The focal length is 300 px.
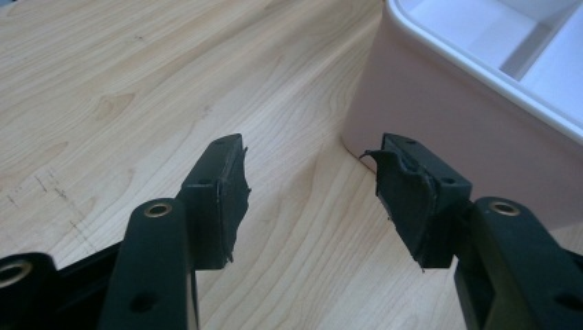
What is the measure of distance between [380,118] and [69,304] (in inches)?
7.34

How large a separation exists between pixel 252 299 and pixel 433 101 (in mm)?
168

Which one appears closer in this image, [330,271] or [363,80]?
[363,80]

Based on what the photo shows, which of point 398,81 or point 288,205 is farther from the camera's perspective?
point 288,205

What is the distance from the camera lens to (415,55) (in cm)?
14.9

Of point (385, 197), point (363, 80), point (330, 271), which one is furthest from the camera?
point (330, 271)

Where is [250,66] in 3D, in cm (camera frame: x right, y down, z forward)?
(-4.0, -9.7, 29.4)

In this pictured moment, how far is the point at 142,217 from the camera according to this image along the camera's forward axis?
7.1 centimetres

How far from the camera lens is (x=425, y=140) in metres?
0.185

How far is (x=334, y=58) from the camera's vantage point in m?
0.309

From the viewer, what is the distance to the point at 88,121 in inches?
9.95

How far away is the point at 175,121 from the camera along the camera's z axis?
259mm

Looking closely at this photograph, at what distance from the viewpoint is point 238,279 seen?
20.7cm

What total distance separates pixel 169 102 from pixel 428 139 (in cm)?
21.5

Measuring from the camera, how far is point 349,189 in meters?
0.244

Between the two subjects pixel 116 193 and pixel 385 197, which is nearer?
pixel 385 197

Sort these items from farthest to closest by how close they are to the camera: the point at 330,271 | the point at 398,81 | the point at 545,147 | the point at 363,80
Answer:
the point at 330,271, the point at 363,80, the point at 398,81, the point at 545,147

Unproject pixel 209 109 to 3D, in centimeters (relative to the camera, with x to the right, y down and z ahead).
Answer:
(-7.4, -5.0, 26.8)

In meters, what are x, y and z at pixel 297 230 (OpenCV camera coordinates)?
(0.004, 0.049, 0.226)

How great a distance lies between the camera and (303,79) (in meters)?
0.293

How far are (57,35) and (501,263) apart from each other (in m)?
0.388

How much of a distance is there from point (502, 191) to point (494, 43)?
0.291 ft

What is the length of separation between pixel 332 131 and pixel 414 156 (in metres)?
0.177
